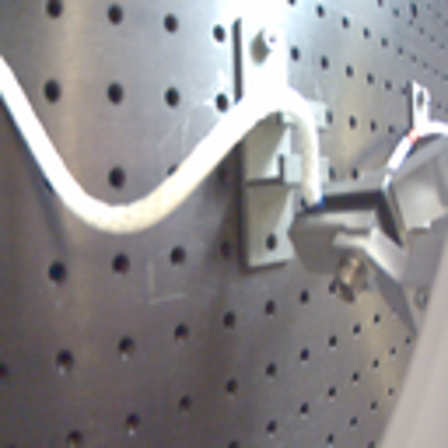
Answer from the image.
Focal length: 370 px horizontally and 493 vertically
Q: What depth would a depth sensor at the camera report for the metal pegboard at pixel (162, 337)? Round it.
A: 0.14 metres.
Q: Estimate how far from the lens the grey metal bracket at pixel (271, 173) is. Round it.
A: 0.17 metres.
